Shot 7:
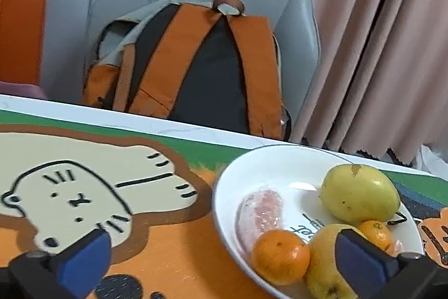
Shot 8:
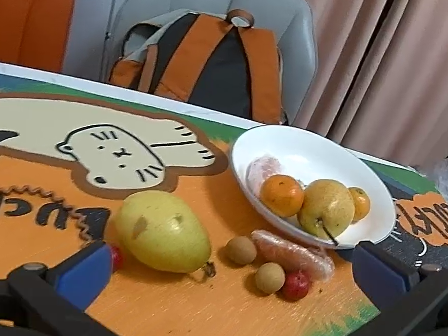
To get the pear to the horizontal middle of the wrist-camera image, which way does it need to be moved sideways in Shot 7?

left

